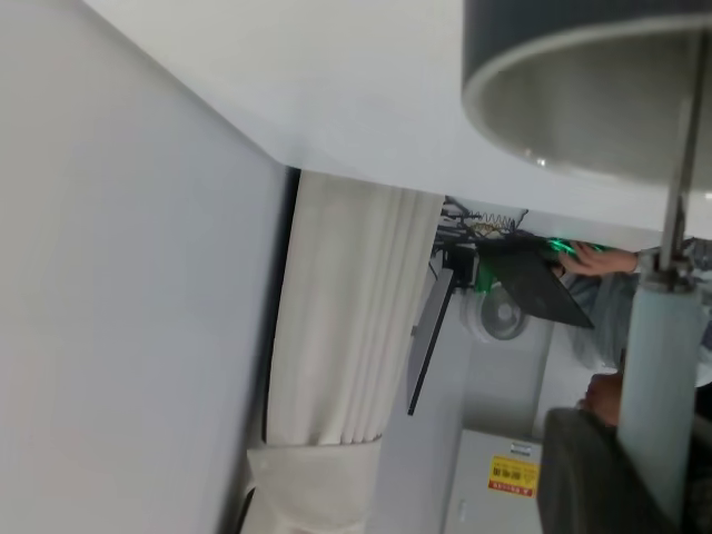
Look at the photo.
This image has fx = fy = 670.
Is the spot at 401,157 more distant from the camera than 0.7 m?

No.

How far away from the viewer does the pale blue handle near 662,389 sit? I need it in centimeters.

10.9 cm.

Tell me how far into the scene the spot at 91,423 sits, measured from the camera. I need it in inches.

17.3 in.

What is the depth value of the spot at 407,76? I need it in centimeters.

35.0 cm.

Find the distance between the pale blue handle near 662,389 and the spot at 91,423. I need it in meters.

0.402 m.

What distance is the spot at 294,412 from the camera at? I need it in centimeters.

80.7 cm.

